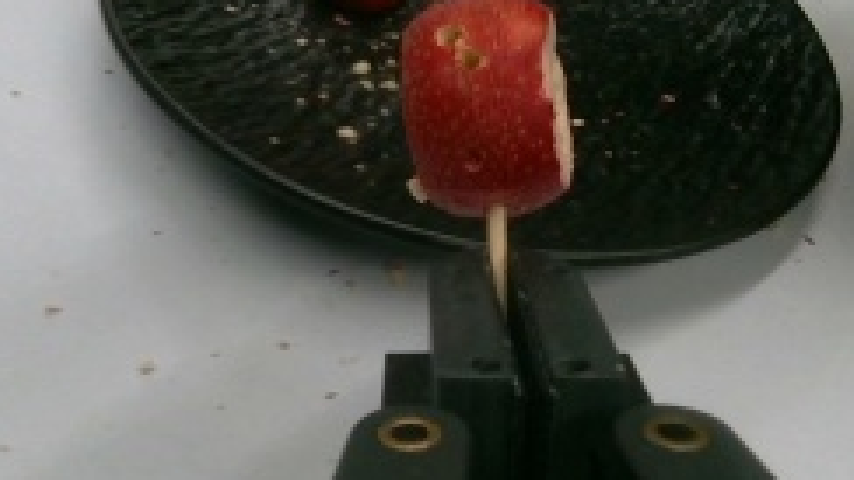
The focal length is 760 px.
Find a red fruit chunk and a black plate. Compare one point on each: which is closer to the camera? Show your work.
Red fruit chunk: pixel (477, 61), depth ≈ 8.1 cm
Black plate: pixel (705, 106), depth ≈ 21.5 cm
Compare the depths: 8.1 < 21.5
Closer: red fruit chunk
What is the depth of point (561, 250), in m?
0.15
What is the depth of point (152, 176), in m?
0.18
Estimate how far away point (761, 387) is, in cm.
17.2
